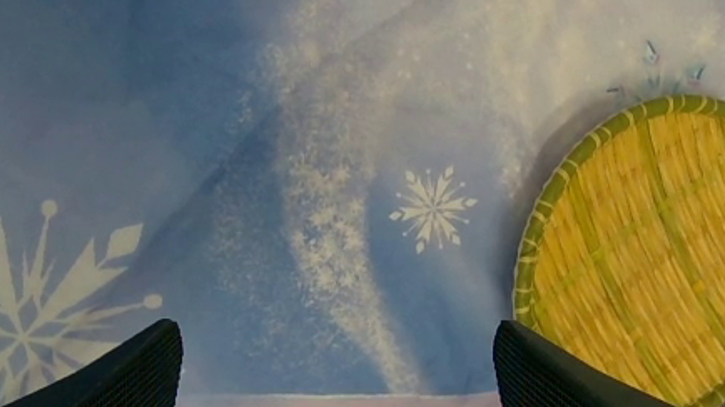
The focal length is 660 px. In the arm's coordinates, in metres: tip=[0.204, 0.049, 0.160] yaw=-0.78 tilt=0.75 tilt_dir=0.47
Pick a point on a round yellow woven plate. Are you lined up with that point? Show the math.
Round yellow woven plate: pixel (659, 269)
Spot straight below the gripper: (245, 244)
Offset right in the image ≈ 0.216 m
Offset up in the image ≈ -0.022 m
Image right, in the arm's axes = (cos(yaw), sin(yaw)) = (cos(-0.78), sin(-0.78)) = (0.711, -0.703)
Image up, in the arm's axes = (-sin(yaw), cos(yaw)) = (0.703, 0.711)
Move = offset right * image right + offset up * image up = 0.216 * (0.711, -0.703) + (-0.022) * (0.703, 0.711) = (0.138, -0.167) m
Goal = tip + move = (0.204, 0.049) + (0.138, -0.167) = (0.342, -0.118) m
Distance to move = sqrt(0.138^2 + (-0.167)^2) = 0.217 m
Lined up (within 0.02 m)? 0.217 >= 0.02, so no
